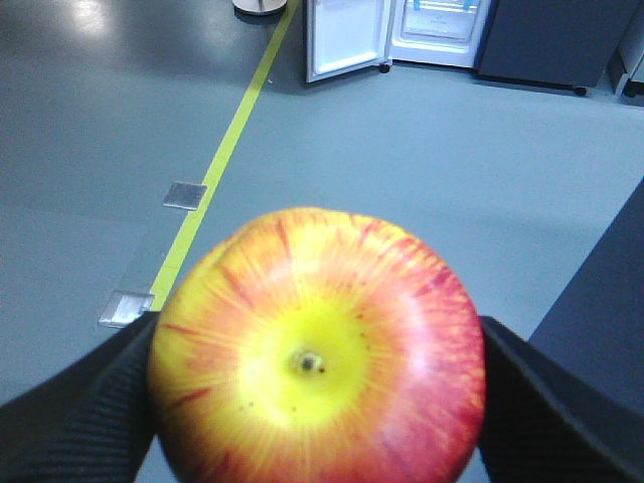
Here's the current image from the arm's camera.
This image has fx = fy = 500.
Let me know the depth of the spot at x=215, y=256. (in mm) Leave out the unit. 114
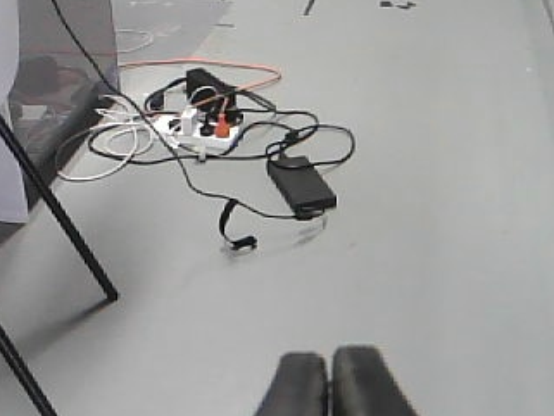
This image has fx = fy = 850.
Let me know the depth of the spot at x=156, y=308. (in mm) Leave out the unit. 1594
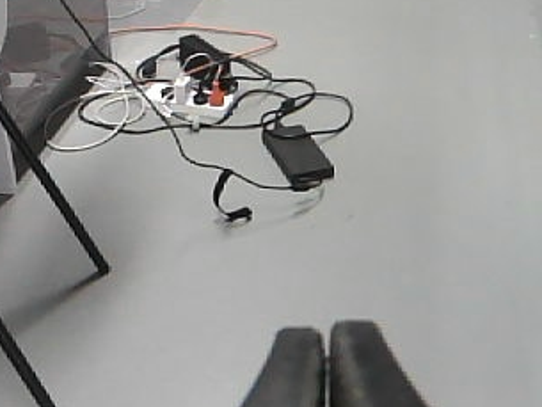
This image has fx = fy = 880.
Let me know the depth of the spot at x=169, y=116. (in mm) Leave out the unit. 2101
